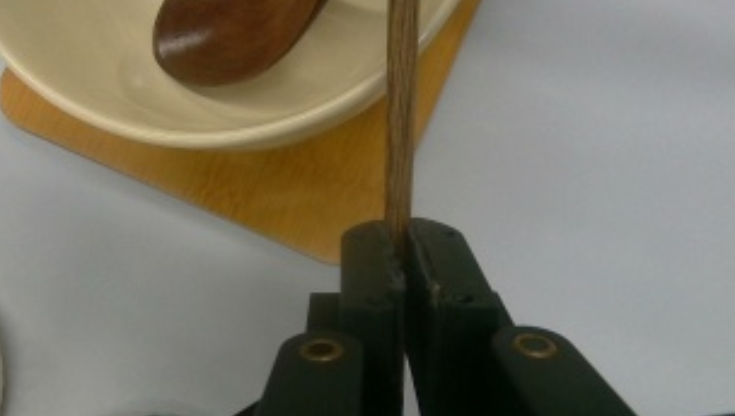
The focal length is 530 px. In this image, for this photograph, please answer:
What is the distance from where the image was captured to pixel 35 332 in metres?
0.17

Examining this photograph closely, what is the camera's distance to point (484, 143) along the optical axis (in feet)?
0.57

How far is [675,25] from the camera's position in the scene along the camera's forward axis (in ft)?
0.57

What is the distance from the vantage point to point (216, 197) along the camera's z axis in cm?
17.1

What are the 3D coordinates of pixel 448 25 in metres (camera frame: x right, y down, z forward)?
(0.026, -0.059, 0.174)

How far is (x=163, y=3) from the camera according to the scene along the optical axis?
0.16 meters

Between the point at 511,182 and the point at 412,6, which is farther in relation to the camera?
the point at 511,182

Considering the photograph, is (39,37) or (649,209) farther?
(649,209)

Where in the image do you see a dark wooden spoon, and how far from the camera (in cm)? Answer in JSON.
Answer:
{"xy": [240, 8], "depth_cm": 14.7}

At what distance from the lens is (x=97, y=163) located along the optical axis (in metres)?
0.18

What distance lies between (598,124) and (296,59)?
0.326ft

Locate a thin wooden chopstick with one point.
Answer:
[400,93]

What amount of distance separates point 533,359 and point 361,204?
104 millimetres

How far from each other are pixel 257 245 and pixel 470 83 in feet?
0.29

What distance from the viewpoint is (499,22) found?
0.18m

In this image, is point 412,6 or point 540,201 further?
point 540,201

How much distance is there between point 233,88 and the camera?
6.45 inches

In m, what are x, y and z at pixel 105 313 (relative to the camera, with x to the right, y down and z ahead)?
(-0.088, 0.035, 0.172)
